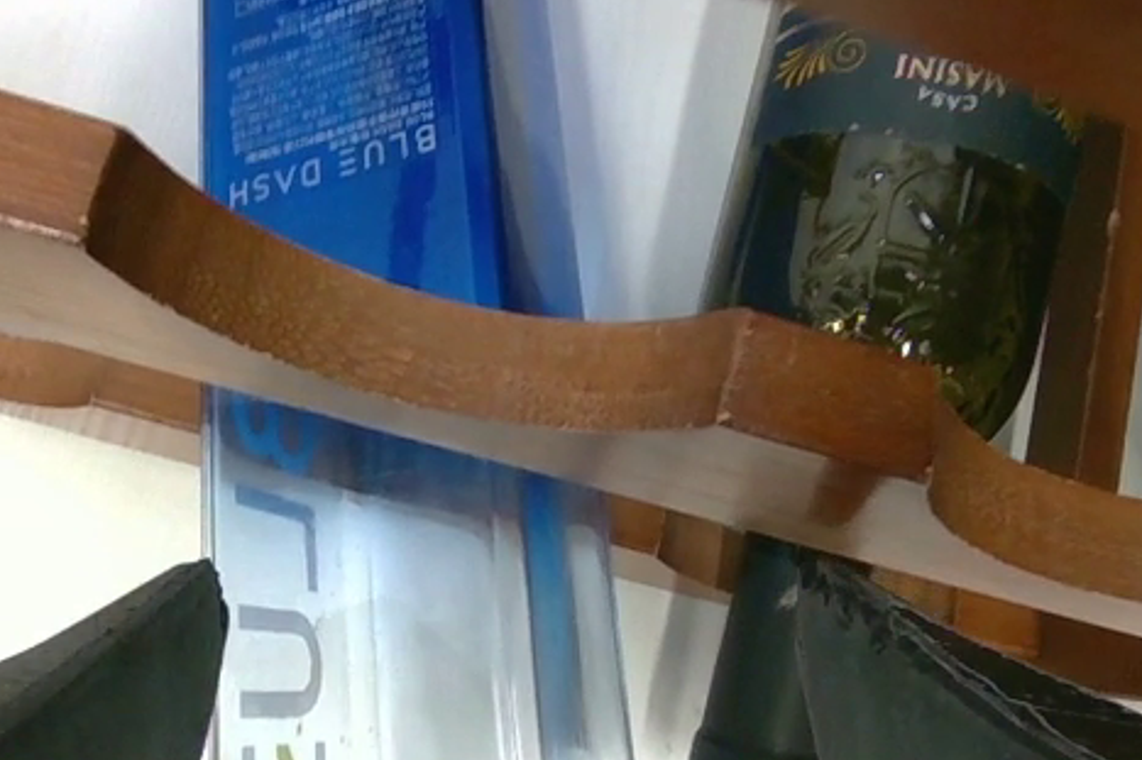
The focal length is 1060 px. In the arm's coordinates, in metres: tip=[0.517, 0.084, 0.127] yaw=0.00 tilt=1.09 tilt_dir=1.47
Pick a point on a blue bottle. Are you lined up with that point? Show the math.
Blue bottle: at (419, 722)
Where the gripper would land, going straight down: (480, 595)
Error right in the picture ≈ -0.009 m
Error up in the picture ≈ -0.020 m
Picture right, in the arm's axes = (cos(yaw), sin(yaw)) = (cos(0.00), sin(0.00)) = (1.000, 0.000)
Picture up, in the arm's axes = (-sin(yaw), cos(yaw)) = (0.000, 1.000)
Move = error right * picture right + error up * picture up = -0.009 * (1.000, 0.000) + (-0.020) * (0.000, 1.000) = (-0.009, -0.020) m
New position = tip + move = (0.517, 0.084) + (-0.009, -0.020) = (0.508, 0.064) m
Length of the move = sqrt((-0.009)^2 + (-0.020)^2) = 0.022 m
Lined up (within 0.02 m)? 0.022 >= 0.02, so no
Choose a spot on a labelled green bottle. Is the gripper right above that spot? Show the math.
Labelled green bottle: at (908, 160)
Where the gripper would land, going straight down: (480, 595)
Error right in the picture ≈ 0.085 m
Error up in the picture ≈ 0.086 m
Picture right, in the arm's axes = (cos(yaw), sin(yaw)) = (cos(0.00), sin(0.00)) = (1.000, 0.000)
Picture up, in the arm's axes = (-sin(yaw), cos(yaw)) = (0.000, 1.000)
Move = error right * picture right + error up * picture up = 0.085 * (1.000, 0.000) + 0.086 * (0.000, 1.000) = (0.085, 0.086) m
New position = tip + move = (0.517, 0.084) + (0.085, 0.086) = (0.602, 0.170) m
Length of the move = sqrt(0.085^2 + 0.086^2) = 0.121 m
Lined up (within 0.02 m)? 0.121 >= 0.02, so no
